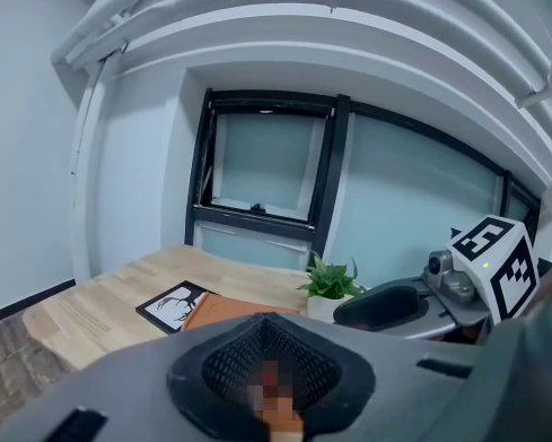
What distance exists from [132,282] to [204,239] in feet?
2.612

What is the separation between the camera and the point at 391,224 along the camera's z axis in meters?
1.086

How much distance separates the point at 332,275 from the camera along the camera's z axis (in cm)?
48.1

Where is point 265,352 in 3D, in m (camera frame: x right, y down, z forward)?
(-0.005, 0.083, 0.091)

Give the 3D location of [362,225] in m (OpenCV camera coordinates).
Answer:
(0.594, 0.026, 1.111)

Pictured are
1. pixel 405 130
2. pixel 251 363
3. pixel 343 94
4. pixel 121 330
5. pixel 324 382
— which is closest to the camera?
pixel 324 382

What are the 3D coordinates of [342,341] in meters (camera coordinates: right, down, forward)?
(0.029, 0.050, 0.060)

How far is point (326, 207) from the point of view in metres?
1.016

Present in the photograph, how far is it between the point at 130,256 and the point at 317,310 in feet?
4.108

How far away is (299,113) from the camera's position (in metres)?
1.008

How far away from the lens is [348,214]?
3.654ft

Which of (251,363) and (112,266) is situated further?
(112,266)

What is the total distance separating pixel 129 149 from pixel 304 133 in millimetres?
1203

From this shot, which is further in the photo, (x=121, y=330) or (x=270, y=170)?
(x=270, y=170)

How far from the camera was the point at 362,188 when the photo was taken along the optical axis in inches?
42.64

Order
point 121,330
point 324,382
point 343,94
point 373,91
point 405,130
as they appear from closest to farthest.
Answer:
point 324,382
point 121,330
point 373,91
point 343,94
point 405,130

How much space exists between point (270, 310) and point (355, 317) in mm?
255

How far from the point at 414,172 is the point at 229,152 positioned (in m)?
1.354

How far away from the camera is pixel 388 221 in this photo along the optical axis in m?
1.086

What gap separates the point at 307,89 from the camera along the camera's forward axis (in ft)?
3.109

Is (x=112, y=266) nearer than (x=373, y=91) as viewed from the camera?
No

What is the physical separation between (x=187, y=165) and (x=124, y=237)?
0.690m

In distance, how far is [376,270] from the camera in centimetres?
112.8
